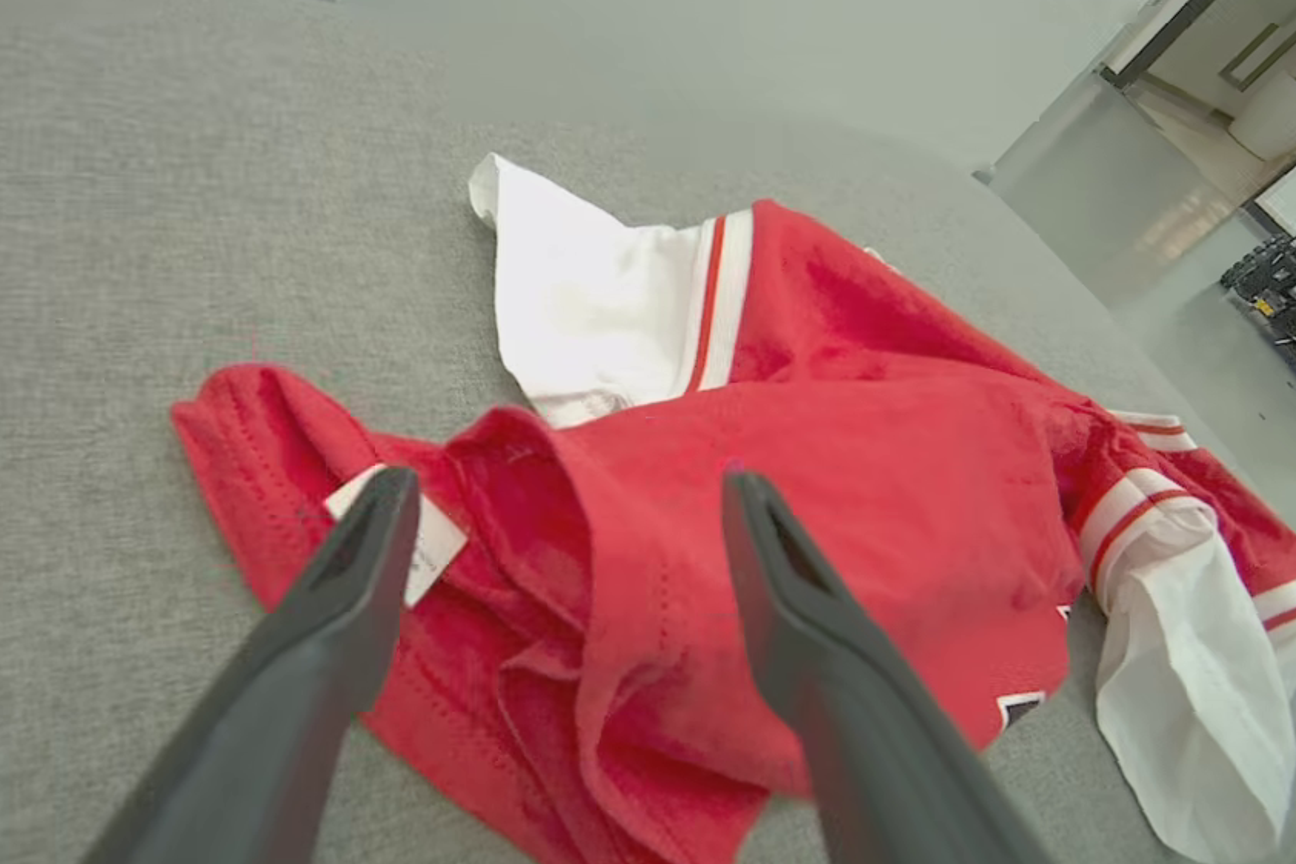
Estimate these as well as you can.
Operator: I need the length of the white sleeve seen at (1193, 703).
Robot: 126 millimeters
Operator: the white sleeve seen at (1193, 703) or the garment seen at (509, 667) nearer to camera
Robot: the garment
